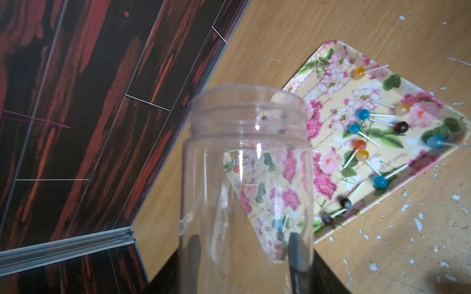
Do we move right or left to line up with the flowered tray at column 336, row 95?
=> right
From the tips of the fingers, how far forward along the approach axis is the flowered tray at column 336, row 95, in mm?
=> 201
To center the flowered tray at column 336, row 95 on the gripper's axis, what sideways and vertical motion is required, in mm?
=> right by 147; up by 42
